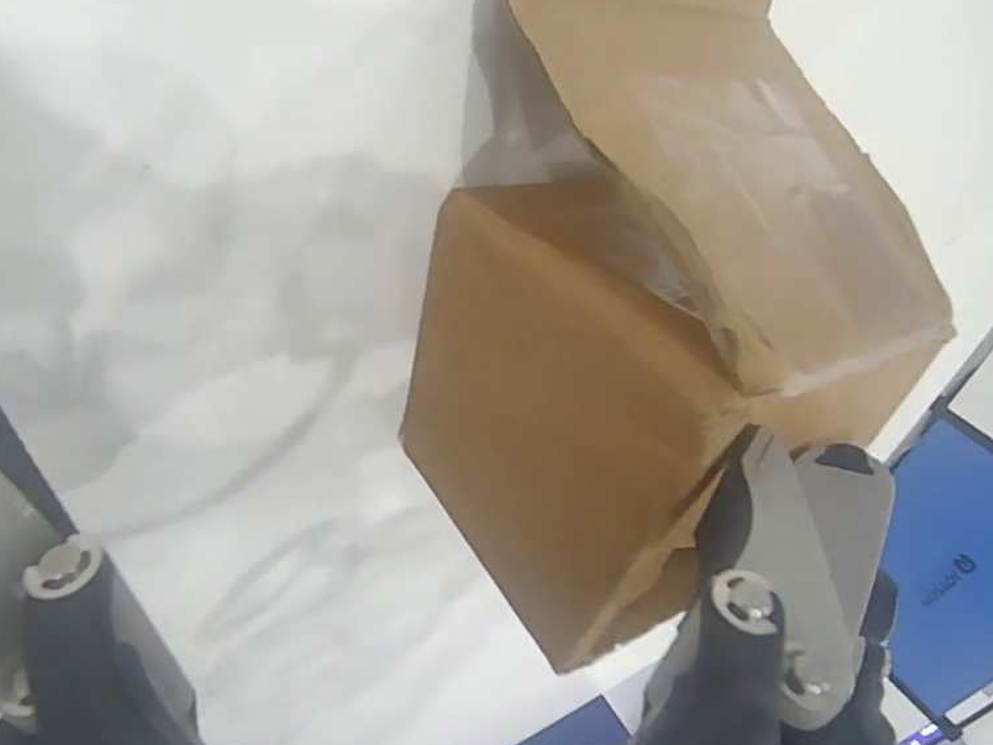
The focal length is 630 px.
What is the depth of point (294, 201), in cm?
12.6
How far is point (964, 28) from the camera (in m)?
0.194
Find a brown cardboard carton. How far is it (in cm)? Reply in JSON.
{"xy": [603, 329], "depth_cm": 11.1}
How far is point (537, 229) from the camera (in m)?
0.129
